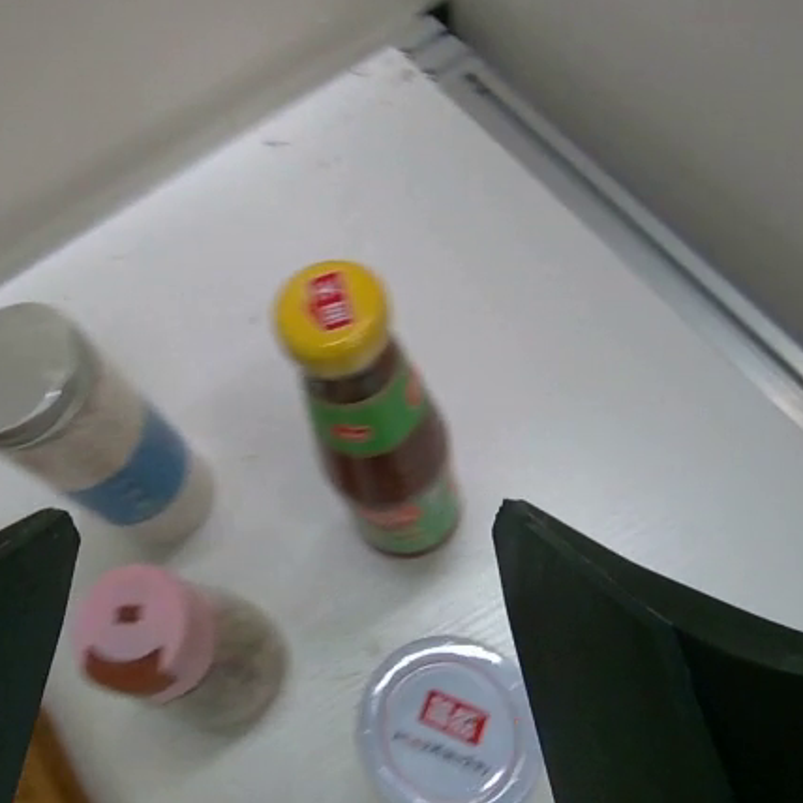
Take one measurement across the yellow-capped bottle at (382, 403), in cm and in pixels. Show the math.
Actual size: about 3.9 cm
Endpoints: (314, 428), (424, 389)
Size in pixels = sqrt((424 - 314)^2 + (428 - 389)^2) = 117 px
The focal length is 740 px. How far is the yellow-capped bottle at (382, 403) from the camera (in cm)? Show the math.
Depth = focal length * actual size / size in pixels = 740 * 3.9 / 117 = 24.7 cm
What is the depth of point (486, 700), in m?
0.236
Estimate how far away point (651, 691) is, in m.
0.081
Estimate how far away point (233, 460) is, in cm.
40.9
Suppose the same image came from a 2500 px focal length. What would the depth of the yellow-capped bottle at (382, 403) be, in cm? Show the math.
Depth = focal length * actual size / size in pixels = 2500 * 3.9 / 117 = 83.3 cm
